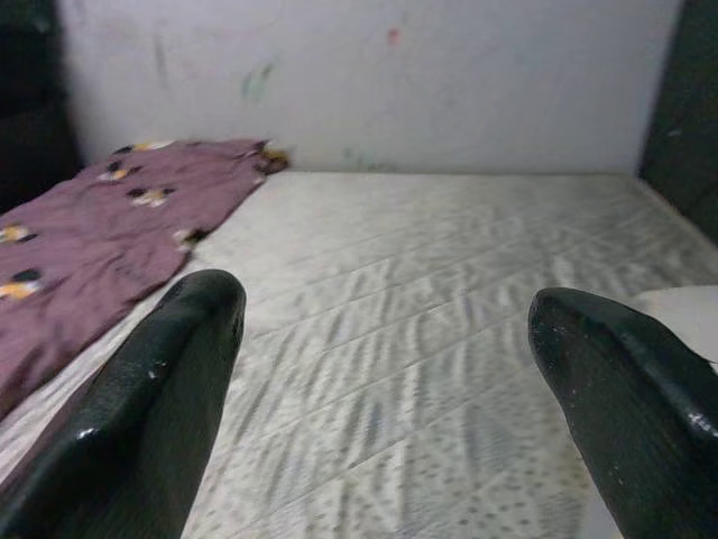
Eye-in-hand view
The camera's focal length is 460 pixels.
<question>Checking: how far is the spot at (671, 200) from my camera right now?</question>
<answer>107.6 cm.</answer>
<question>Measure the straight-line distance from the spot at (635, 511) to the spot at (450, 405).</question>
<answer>55.4 cm.</answer>
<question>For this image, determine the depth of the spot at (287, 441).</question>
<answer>55.9 cm.</answer>
